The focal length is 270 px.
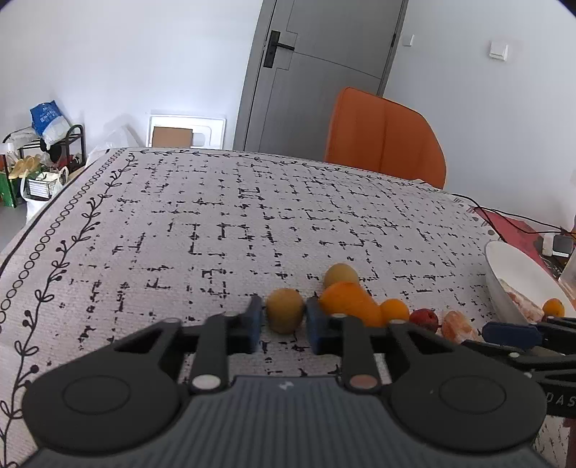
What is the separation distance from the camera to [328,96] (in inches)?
58.06

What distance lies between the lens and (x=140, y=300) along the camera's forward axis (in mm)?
148

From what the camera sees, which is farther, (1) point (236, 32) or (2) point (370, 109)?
(1) point (236, 32)

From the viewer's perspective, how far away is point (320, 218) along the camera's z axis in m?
0.281

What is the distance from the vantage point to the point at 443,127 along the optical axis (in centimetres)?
106.0

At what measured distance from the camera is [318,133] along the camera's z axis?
1.605 meters

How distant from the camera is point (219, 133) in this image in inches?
58.05

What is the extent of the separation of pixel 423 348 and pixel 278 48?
1.620m

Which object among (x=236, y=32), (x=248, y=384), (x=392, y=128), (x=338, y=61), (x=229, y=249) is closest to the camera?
(x=248, y=384)

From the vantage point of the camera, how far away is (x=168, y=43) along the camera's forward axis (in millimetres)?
1096

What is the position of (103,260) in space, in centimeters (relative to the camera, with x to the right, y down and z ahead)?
(-13.6, 1.5, 16.5)

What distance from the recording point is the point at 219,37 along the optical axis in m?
1.146

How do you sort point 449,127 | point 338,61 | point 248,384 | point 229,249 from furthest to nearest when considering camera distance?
point 338,61 → point 449,127 → point 229,249 → point 248,384

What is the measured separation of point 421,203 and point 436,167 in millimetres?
481

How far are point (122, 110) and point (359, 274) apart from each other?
1.668 meters

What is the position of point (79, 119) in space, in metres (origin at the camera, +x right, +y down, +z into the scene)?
(-1.295, -0.755, 1.174)

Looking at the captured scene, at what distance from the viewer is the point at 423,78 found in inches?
44.96

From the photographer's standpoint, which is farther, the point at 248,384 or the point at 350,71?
the point at 350,71

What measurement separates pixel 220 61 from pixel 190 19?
1.083ft

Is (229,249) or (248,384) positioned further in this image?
(229,249)

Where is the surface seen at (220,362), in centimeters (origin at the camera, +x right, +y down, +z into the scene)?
(-1.8, 3.4, 6.8)

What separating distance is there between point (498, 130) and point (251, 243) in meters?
1.127

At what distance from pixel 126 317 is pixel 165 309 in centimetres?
2.6
